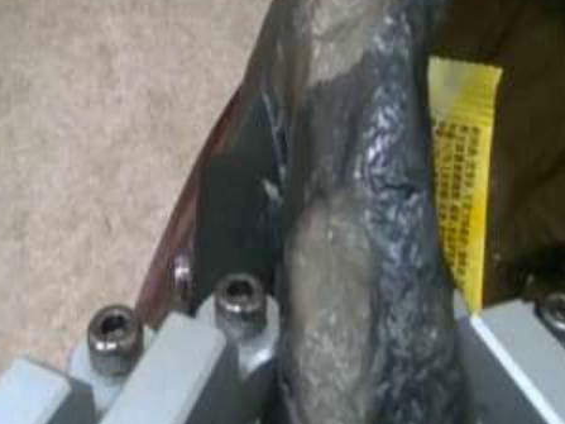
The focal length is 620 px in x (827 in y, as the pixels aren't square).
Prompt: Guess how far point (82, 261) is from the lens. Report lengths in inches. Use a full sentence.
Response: From where the picture was taken, point (82, 261) is about 23.3 in away.

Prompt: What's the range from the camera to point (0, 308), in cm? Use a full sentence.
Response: The depth of point (0, 308) is 56.2 cm.

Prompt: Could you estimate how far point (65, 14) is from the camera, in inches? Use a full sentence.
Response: The depth of point (65, 14) is 30.9 in.

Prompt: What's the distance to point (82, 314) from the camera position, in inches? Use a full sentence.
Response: The estimated depth of point (82, 314) from the camera is 22.2 in.

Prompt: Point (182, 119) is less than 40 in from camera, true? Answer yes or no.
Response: yes

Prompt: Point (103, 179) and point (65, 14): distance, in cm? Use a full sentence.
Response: A string stretched from point (103, 179) to point (65, 14) would measure 23.8 cm.

